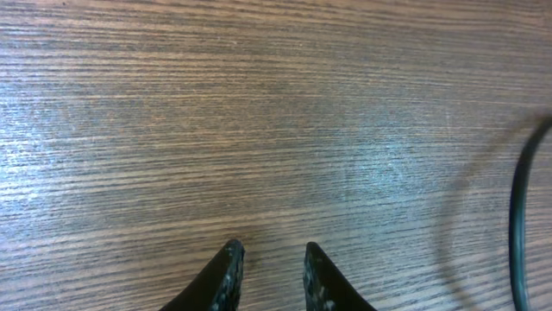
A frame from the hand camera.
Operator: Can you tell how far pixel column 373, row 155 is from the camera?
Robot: 0.129 m
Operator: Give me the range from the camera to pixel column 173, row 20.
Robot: 0.107 m
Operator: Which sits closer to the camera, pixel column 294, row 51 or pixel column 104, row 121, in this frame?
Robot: Pixel column 104, row 121
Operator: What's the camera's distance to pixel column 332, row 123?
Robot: 0.124 m
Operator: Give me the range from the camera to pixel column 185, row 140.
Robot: 0.107 m
